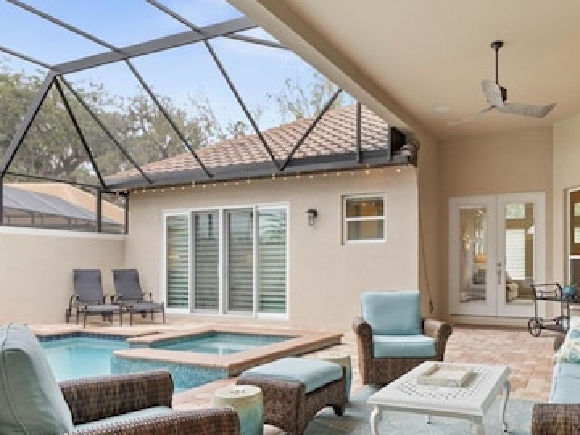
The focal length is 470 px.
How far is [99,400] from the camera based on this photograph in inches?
90.8

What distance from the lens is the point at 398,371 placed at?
12.9ft

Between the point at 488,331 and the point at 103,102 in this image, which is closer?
the point at 488,331

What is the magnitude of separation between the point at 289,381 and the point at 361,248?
473 centimetres

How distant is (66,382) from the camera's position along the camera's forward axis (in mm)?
2319

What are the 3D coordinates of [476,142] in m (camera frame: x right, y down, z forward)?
(3.31, -1.32, 7.99)

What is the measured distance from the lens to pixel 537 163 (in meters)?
7.37

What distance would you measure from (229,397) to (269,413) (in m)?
0.41

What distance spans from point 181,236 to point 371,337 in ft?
21.1

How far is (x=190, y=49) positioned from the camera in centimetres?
661

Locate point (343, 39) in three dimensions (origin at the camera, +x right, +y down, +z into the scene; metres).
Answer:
(0.57, -1.75, 4.78)

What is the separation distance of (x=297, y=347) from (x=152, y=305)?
14.9 feet

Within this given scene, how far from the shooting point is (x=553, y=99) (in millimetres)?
6047

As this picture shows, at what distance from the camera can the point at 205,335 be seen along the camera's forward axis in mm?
7586

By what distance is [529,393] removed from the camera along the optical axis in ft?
11.9

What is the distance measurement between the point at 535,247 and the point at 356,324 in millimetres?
4799

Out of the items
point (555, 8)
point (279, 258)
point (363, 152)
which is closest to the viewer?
point (555, 8)

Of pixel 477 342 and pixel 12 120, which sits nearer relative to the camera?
pixel 477 342

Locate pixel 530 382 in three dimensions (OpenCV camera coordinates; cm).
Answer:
(225, 155, 398)

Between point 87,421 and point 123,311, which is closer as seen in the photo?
point 87,421

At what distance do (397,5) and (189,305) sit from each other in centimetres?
702

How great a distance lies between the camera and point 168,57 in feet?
22.8

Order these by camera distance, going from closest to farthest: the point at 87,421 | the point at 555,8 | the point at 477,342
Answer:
the point at 87,421 → the point at 555,8 → the point at 477,342
